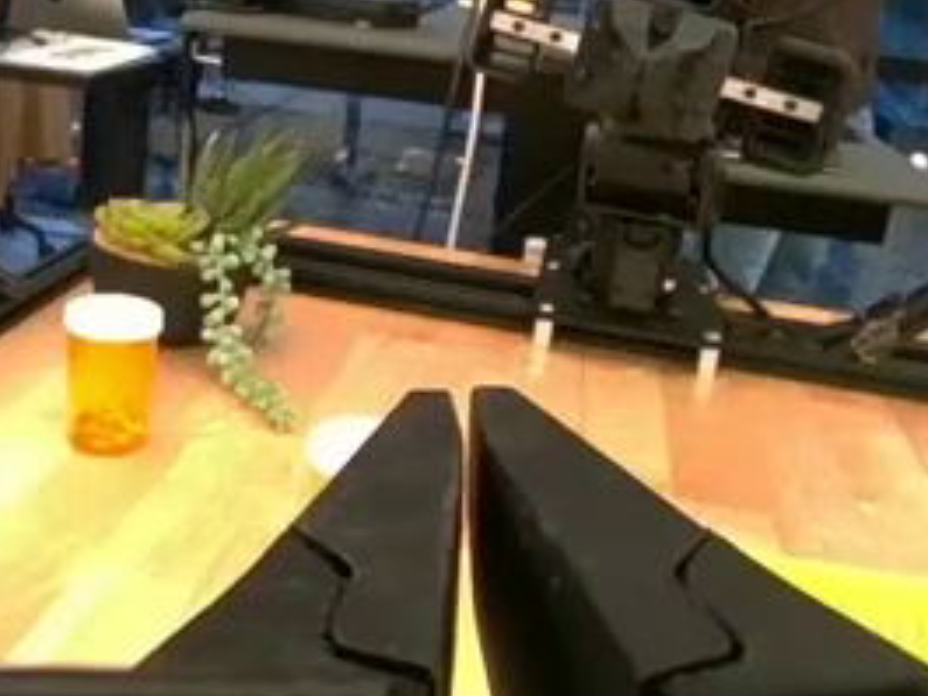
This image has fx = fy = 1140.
Q1. Ignore everything else; how wide is the bottle? A rough figure will do.
A1. ~4 centimeters

Q2. How long is the bottle at its longest point? A rough figure will do.
A2. ~8 centimeters

Q3. What is the depth value of the bottle? A rough figure will do.
A3. ~53 centimeters

